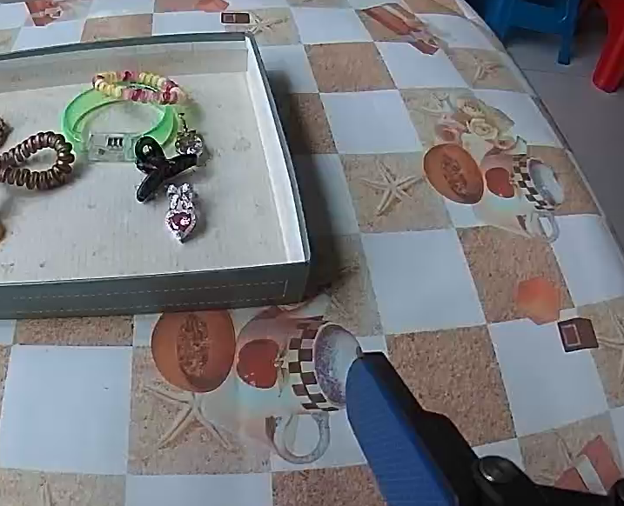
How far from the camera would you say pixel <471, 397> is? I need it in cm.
26.1 cm
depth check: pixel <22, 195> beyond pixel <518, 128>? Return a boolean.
false
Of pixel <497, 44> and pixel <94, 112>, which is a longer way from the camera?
pixel <497, 44>
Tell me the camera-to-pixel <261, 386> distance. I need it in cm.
25.0 cm
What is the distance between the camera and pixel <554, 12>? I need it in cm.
148.4 cm
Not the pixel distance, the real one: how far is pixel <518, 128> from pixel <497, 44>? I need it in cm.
13.8 cm
